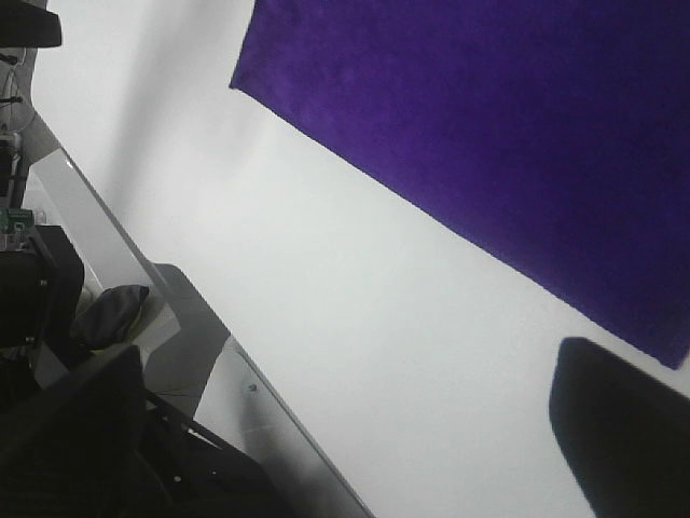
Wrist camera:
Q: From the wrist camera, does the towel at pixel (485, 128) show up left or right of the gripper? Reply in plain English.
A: To grasp the towel at pixel (485, 128), the jaws have to slide right.
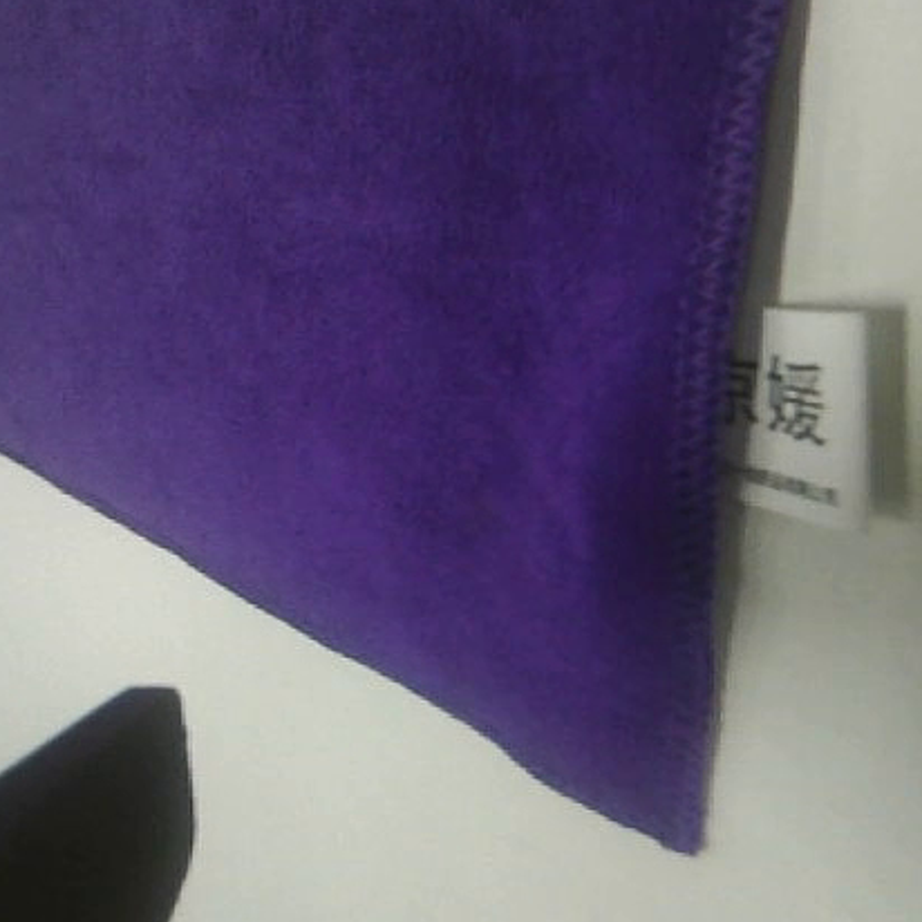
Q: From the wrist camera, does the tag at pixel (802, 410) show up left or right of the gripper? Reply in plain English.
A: To grasp the tag at pixel (802, 410), the jaws have to slide right.
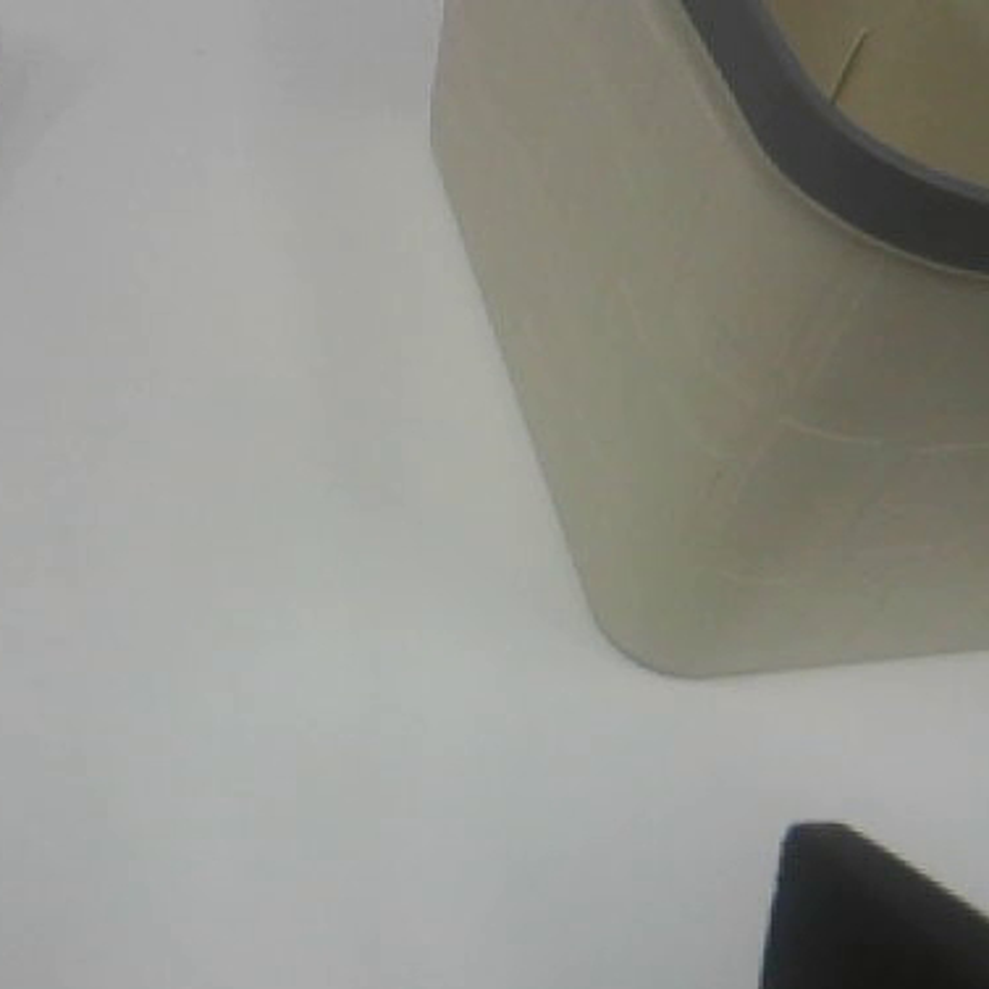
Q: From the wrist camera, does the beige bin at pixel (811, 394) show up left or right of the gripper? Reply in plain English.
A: To grasp the beige bin at pixel (811, 394), the jaws have to slide right.
